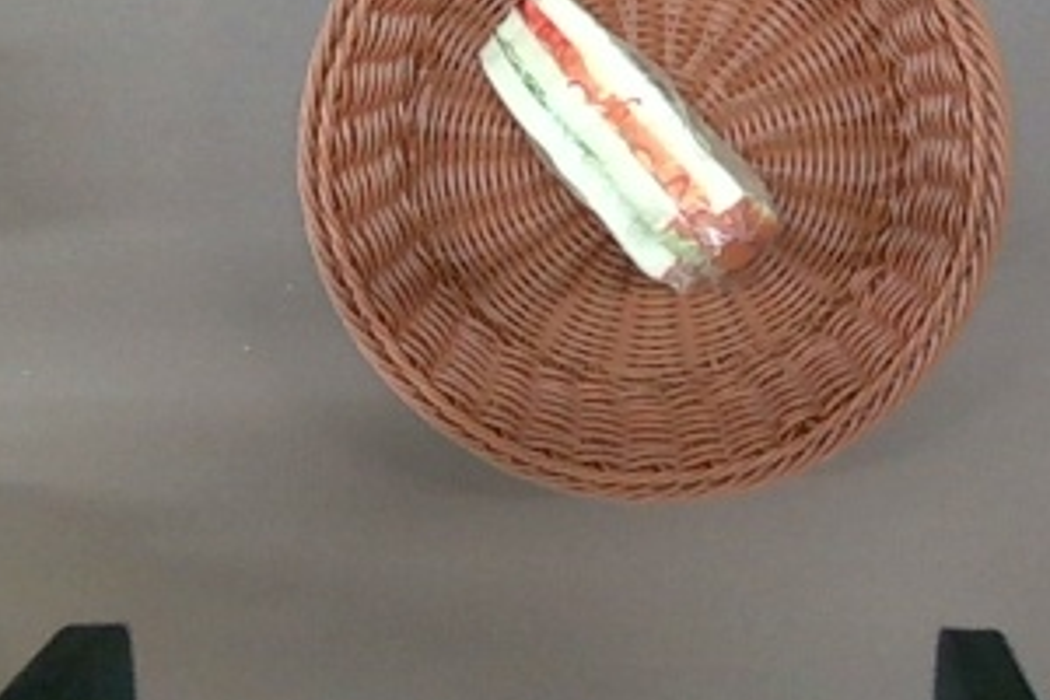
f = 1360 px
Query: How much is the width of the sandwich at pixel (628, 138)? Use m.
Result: 0.050 m.
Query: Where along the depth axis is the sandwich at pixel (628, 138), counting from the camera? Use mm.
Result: 511 mm.
